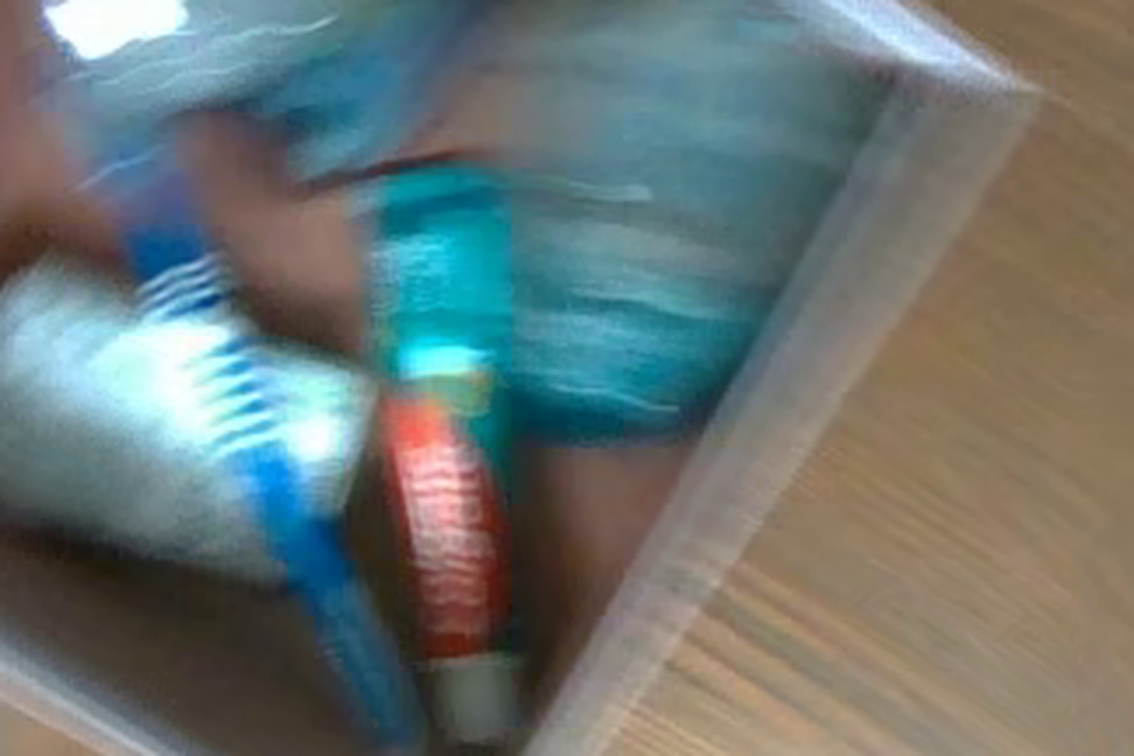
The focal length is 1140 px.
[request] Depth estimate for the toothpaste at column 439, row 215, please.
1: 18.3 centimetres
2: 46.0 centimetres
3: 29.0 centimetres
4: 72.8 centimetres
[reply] 3
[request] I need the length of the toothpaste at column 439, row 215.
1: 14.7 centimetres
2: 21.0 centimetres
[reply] 1
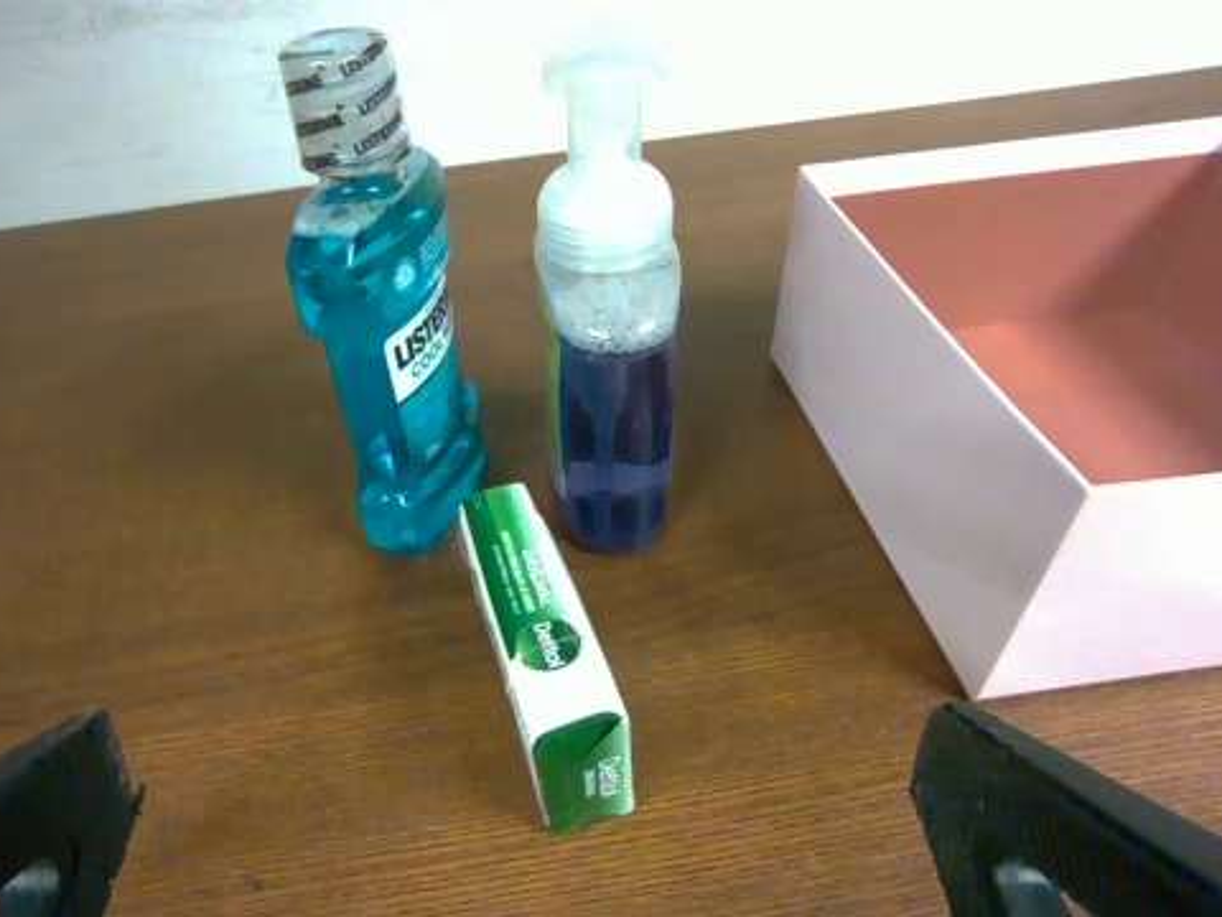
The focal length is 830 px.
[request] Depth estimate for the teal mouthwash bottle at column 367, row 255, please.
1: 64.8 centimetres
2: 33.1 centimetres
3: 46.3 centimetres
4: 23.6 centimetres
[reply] 4
